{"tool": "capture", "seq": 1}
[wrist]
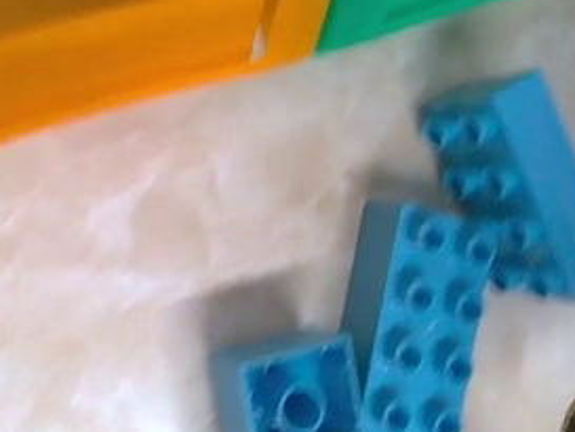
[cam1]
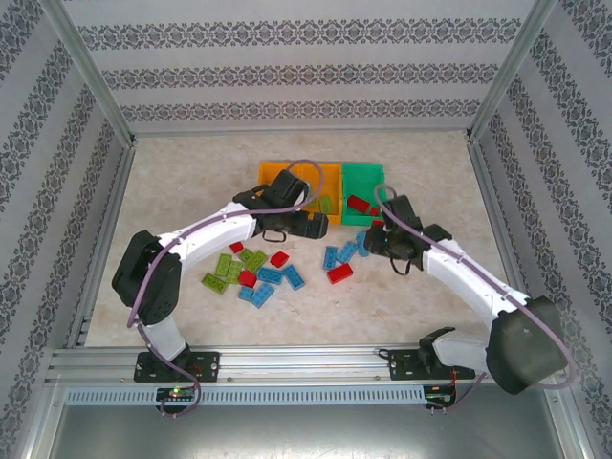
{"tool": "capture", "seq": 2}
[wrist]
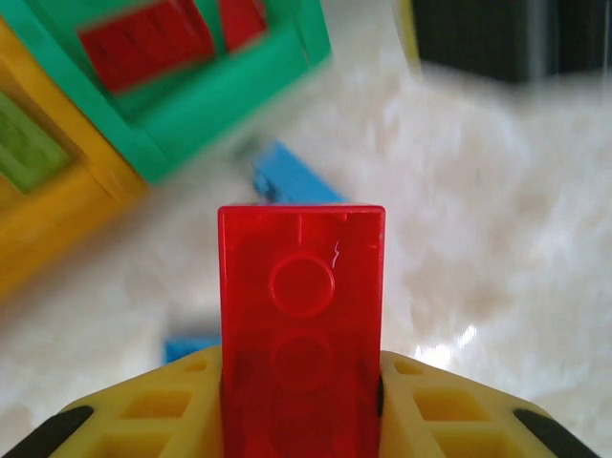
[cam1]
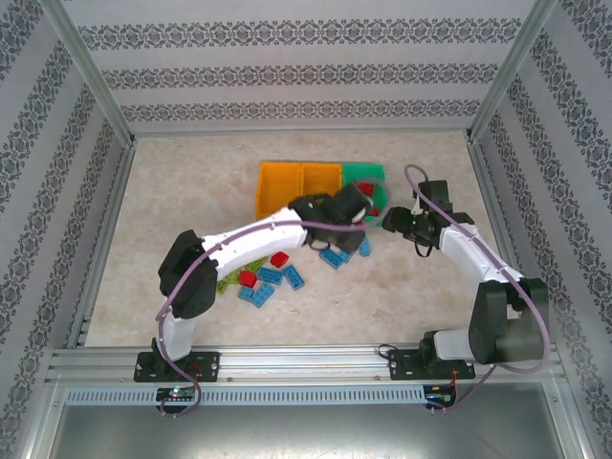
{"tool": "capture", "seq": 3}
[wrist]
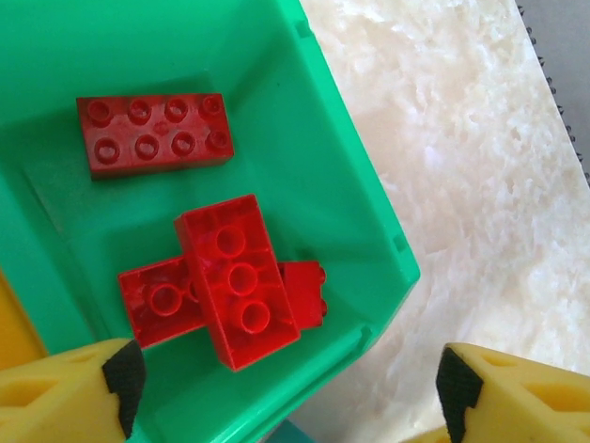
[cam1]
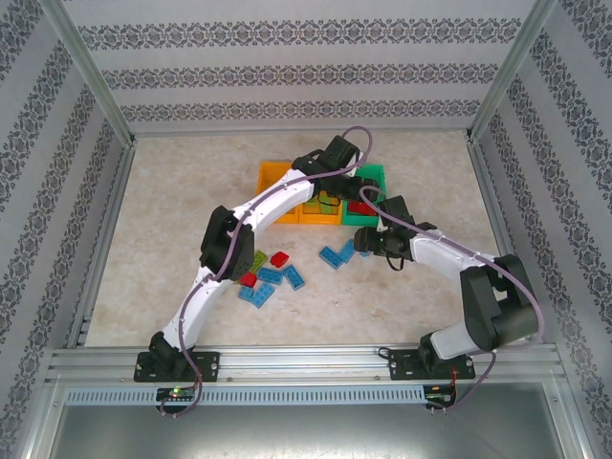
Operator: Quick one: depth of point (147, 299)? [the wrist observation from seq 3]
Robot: 15.0 cm
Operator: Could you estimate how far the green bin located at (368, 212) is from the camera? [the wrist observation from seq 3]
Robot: 14.6 cm
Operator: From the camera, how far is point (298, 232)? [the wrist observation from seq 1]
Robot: 24.3 cm
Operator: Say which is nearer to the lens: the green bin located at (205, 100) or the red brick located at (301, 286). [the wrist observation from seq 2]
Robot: the red brick
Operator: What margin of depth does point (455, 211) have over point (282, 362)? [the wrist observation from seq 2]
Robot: 15.8 cm
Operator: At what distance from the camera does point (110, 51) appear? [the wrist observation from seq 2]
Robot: 19.7 cm
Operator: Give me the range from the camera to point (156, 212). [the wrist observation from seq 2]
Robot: 21.7 cm
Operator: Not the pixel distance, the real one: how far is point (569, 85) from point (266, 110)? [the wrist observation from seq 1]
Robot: 11.0 cm
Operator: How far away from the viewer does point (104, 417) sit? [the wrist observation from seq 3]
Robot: 7.5 cm
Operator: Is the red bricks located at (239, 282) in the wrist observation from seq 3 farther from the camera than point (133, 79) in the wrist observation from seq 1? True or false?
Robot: false
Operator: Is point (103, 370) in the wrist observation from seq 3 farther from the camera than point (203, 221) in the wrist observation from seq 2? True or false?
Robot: false
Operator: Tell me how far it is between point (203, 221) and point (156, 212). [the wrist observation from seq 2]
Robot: 2.7 cm
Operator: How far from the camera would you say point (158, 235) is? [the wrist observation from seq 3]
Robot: 17.6 cm
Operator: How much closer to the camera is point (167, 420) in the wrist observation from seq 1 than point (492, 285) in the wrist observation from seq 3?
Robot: 6.5 cm
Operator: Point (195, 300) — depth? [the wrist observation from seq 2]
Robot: 21.5 cm
